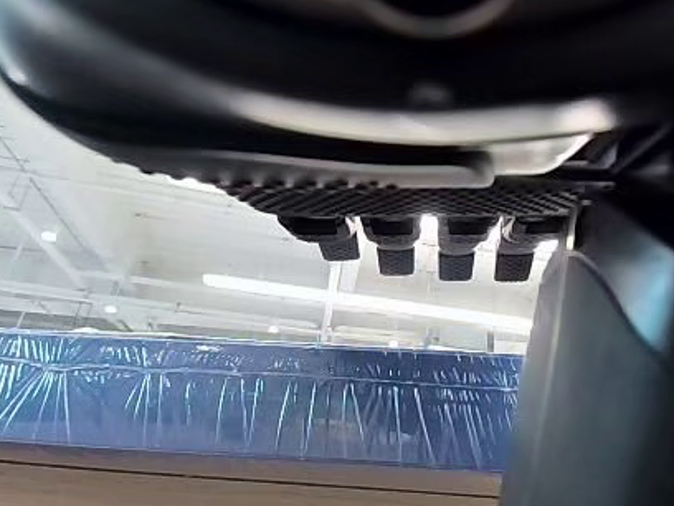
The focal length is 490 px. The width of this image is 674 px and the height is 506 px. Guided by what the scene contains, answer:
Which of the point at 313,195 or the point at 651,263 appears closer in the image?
the point at 651,263

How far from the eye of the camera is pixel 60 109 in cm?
5.7

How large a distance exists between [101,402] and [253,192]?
11.5 centimetres

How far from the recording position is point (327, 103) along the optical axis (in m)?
0.050

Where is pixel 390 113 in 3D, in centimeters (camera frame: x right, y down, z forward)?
(0.5, -1.3, 4.9)

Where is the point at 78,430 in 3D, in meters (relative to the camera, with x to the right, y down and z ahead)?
(-0.075, 0.053, 0.159)

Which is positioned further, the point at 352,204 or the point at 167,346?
the point at 167,346

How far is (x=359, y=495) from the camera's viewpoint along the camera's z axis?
0.154m

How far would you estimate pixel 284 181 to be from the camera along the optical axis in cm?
6.7

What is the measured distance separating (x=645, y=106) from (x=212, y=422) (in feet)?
0.465

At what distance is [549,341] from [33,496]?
0.208 meters

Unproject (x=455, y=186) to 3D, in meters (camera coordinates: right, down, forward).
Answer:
(0.016, -0.009, 0.065)

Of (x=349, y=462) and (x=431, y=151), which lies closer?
(x=431, y=151)

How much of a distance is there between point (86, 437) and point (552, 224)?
0.144 meters

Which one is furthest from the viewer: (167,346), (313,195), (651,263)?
(167,346)

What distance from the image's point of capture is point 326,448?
5.51 inches

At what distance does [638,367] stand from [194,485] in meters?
0.159

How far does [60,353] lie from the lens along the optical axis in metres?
0.175

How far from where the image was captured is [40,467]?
172 millimetres

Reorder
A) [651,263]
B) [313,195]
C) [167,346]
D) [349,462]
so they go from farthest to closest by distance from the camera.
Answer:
1. [167,346]
2. [349,462]
3. [313,195]
4. [651,263]

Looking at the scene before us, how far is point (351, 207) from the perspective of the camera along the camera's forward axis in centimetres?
9.0

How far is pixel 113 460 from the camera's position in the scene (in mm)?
159

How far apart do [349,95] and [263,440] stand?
0.397ft
